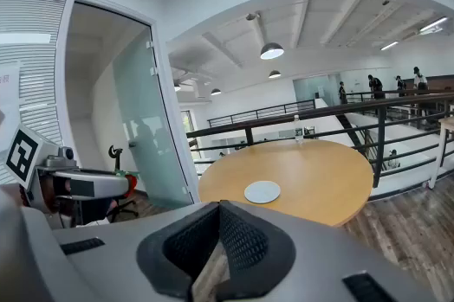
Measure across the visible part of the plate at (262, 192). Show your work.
Real size ~ 15.1 cm
Opposite edges: (244, 192), (280, 192)
Size in pixels = 280 - 244 = 36 px
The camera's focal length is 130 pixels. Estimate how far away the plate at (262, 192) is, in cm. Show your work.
Depth = focal length * real size / size in pixels = 130 * 15.1 / 36 = 54.5 cm
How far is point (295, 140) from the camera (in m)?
1.144
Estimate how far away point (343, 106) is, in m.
0.800
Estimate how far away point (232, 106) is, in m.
5.972
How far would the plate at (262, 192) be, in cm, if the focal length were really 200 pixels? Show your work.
Depth = focal length * real size / size in pixels = 200 * 15.1 / 36 = 83.9 cm
